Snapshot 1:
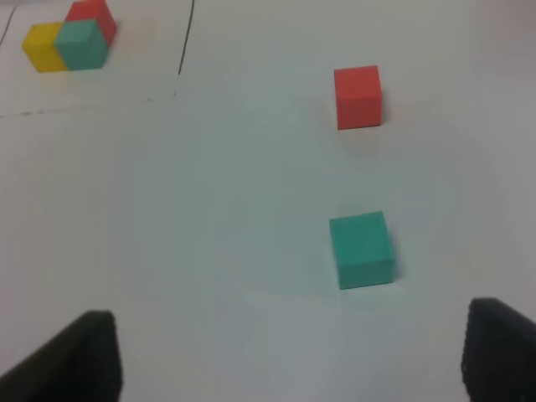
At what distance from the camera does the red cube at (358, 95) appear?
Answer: The estimated depth of the red cube at (358, 95) from the camera is 45.3 centimeters.
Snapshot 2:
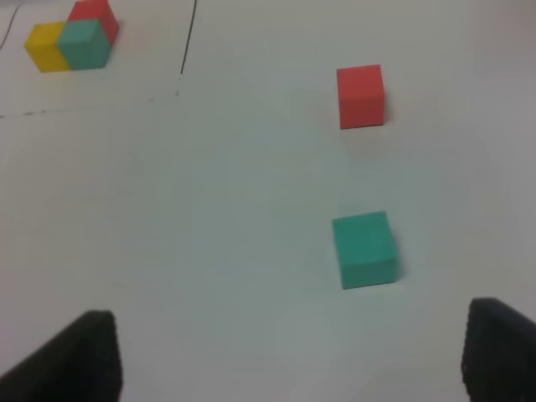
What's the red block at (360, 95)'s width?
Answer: The span of the red block at (360, 95) from edge to edge is 4.0 centimeters.
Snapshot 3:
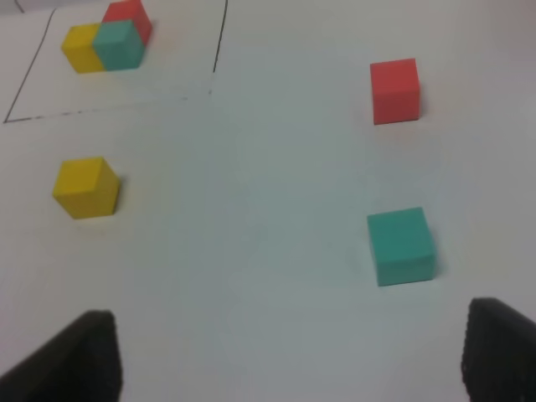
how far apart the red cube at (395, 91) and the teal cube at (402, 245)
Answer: The Euclidean distance from the red cube at (395, 91) to the teal cube at (402, 245) measures 15.6 centimeters.
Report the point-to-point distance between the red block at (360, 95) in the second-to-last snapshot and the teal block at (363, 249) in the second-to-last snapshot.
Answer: A straight line from the red block at (360, 95) in the second-to-last snapshot to the teal block at (363, 249) in the second-to-last snapshot would be 15.7 centimeters long.
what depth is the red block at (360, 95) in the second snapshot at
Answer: The camera sees the red block at (360, 95) in the second snapshot at a depth of 45.2 centimeters.
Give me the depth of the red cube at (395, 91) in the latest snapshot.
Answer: The red cube at (395, 91) in the latest snapshot is at a depth of 44.6 centimeters.
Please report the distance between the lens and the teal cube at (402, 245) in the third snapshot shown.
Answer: The camera sees the teal cube at (402, 245) in the third snapshot shown at a depth of 36.0 centimeters.
